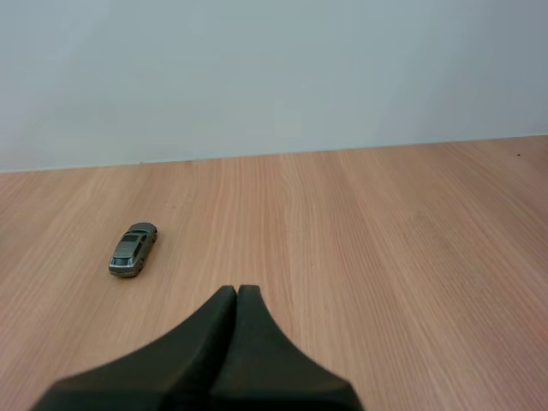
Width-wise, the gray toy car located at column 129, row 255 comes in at 0.027 m.
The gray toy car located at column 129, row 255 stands 0.023 m high.
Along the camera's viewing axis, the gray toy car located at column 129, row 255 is 0.295 m out.
